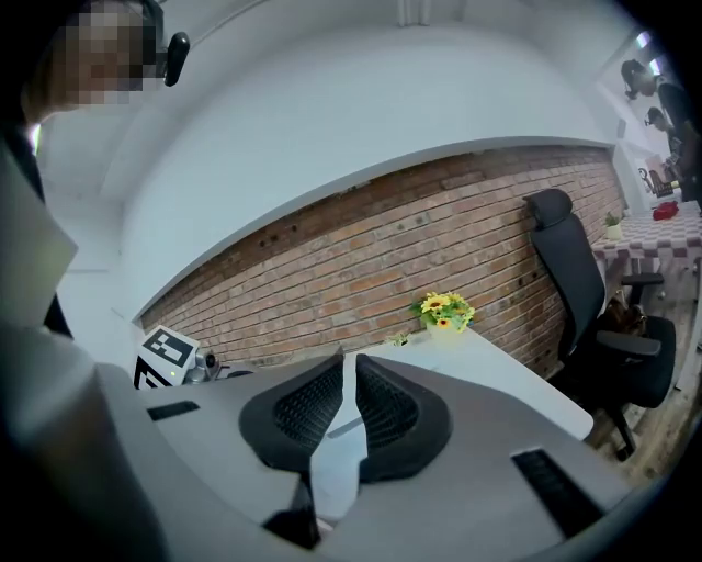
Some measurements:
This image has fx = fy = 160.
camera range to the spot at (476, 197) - 582 mm
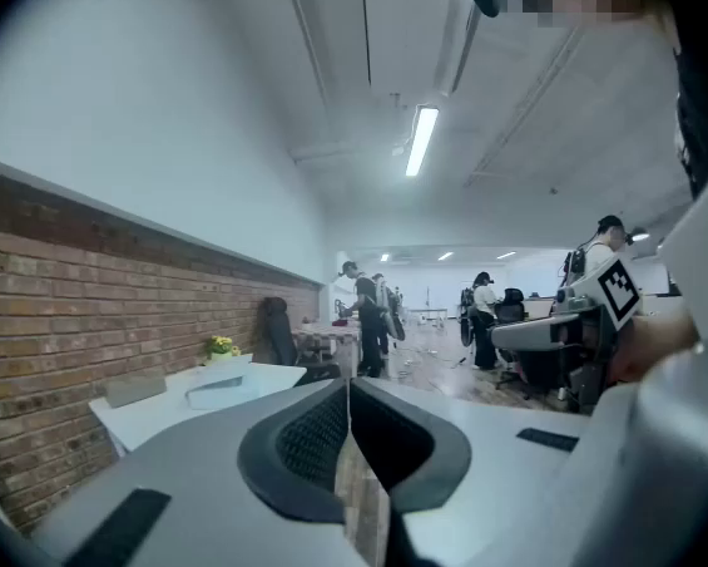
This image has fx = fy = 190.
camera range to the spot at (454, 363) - 2745 mm
